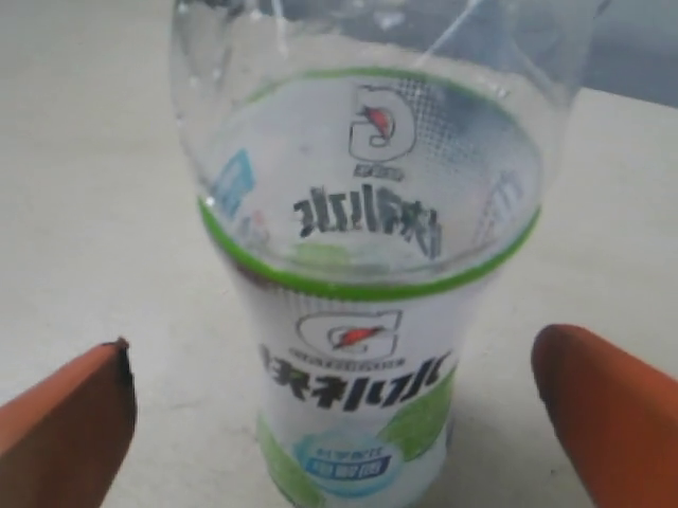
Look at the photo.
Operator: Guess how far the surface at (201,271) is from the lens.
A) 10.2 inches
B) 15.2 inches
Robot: A) 10.2 inches
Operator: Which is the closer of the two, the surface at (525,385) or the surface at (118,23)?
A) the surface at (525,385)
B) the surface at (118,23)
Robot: A) the surface at (525,385)
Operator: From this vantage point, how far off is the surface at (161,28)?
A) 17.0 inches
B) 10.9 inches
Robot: A) 17.0 inches
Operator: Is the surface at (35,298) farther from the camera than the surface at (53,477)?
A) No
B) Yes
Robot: B) Yes
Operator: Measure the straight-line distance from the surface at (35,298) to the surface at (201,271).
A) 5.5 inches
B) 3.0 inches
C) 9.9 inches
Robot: B) 3.0 inches
